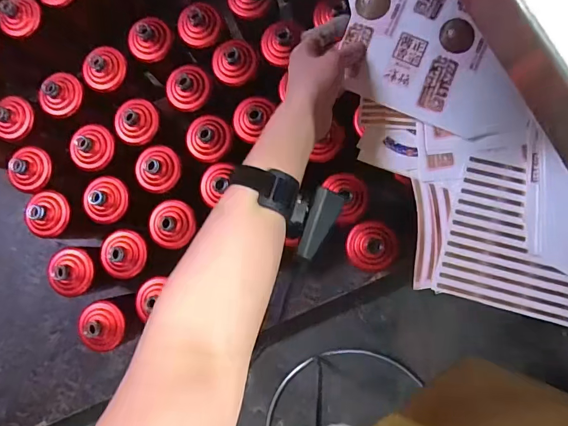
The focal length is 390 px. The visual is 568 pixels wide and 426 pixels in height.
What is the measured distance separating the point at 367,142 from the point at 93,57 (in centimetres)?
51.8

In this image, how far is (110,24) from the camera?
0.806 metres

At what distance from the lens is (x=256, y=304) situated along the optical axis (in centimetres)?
30.6

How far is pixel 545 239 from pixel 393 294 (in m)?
0.476

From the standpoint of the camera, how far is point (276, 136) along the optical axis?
1.147 ft

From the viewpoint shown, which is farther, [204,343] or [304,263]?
[304,263]

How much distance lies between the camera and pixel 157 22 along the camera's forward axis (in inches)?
27.35

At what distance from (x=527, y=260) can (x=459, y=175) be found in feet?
0.386

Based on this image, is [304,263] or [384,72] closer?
[384,72]

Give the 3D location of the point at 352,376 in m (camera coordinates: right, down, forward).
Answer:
(0.146, 0.346, 0.834)

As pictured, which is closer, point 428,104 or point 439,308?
point 428,104

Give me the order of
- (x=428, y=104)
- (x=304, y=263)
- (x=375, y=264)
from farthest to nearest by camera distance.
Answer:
1. (x=304, y=263)
2. (x=375, y=264)
3. (x=428, y=104)

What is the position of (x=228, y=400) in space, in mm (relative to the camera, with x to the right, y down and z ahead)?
(-33, 114, 240)

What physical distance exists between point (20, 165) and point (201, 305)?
59.4cm

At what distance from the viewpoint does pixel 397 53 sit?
437 mm

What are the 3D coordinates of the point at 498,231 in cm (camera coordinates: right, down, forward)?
(23.9, 2.1, 43.8)

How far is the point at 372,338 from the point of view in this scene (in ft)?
2.868

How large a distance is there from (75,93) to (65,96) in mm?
19

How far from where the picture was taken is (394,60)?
43.7cm

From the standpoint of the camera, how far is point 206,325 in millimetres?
258

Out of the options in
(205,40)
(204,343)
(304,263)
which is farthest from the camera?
(304,263)

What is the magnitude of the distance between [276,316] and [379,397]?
0.268 meters

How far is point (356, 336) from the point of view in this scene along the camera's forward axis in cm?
88.4
